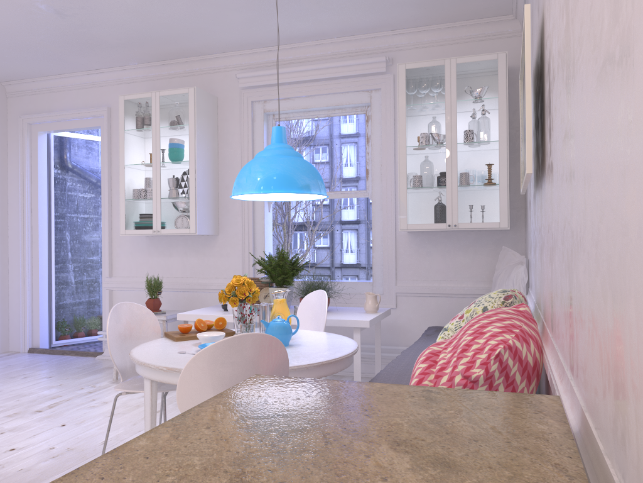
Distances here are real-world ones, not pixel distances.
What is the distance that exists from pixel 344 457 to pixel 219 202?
4.66 meters

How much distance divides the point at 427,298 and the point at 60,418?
9.45ft

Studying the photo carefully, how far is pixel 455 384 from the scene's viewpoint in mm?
1910

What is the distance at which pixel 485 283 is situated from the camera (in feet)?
14.8

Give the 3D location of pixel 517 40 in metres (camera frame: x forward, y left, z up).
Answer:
(4.45, -1.56, 1.60)

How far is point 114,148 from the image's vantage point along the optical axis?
5.67 metres

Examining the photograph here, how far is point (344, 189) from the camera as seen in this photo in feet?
16.6

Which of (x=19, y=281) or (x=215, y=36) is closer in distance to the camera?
(x=215, y=36)

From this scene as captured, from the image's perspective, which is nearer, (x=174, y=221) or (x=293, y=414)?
(x=293, y=414)

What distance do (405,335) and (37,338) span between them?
158 inches

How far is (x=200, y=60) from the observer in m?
5.30

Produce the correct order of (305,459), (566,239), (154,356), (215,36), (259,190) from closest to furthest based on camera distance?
(305,459)
(566,239)
(154,356)
(259,190)
(215,36)

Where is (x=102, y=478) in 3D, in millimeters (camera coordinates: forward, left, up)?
(722, 285, -307)

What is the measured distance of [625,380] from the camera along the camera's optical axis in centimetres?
69

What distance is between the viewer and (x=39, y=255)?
6057 millimetres

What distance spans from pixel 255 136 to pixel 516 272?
104 inches

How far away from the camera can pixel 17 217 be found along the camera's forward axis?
6.08m

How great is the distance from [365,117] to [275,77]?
0.89m

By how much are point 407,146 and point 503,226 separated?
946 millimetres

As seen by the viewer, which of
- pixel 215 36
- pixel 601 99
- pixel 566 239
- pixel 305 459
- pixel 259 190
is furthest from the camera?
pixel 215 36

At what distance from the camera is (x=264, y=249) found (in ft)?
17.0

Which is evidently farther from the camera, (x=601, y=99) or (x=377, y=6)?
(x=377, y=6)

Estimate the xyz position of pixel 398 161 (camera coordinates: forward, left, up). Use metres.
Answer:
(4.36, -0.60, 0.62)
